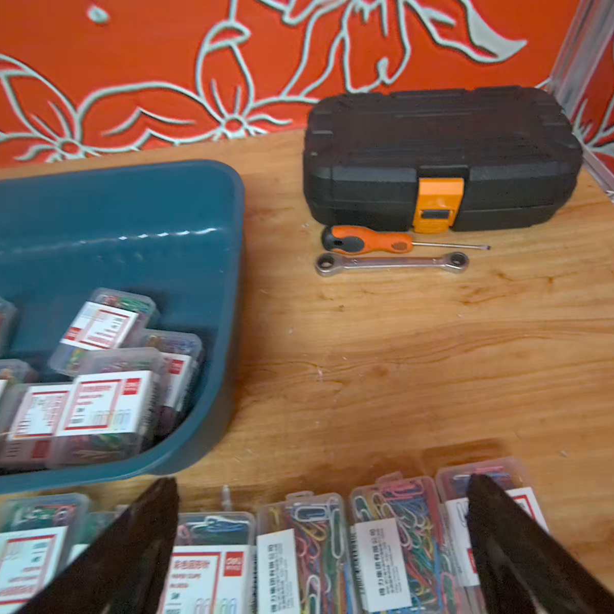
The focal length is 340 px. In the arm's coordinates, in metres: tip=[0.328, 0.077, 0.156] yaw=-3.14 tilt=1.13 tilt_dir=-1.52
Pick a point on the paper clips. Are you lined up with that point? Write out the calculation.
Paper clips: at (98, 410)
Going straight down, the gripper lands at: (348, 542)
Gap right in the image ≈ -0.146 m
Gap up in the image ≈ 0.059 m
Image right, in the arm's axes = (cos(yaw), sin(yaw)) = (cos(-3.14), sin(-3.14)) = (-1.000, -0.002)
Image up, in the arm's axes = (-sin(yaw), cos(yaw)) = (0.002, -1.000)
Move = gap right × image right + gap up × image up = -0.146 × (-1.000, -0.002) + 0.059 × (0.002, -1.000) = (0.146, -0.059) m
New position = tip + move = (0.328, 0.077) + (0.146, -0.059) = (0.474, 0.018) m
Distance to move = √(0.146² + (-0.059)²) = 0.157 m
Lined up (within 0.02 m)? 0.157 ≥ 0.02, so no
